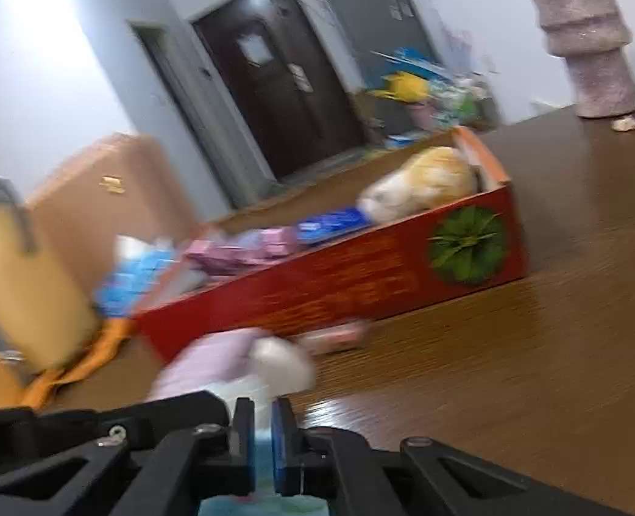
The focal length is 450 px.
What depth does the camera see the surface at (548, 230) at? Roughly 34 cm.
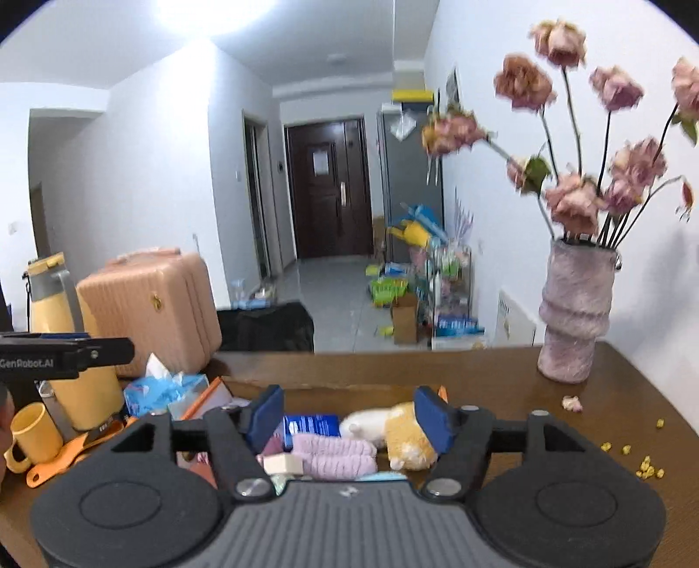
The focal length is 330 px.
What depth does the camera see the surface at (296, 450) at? Roughly 35 cm.
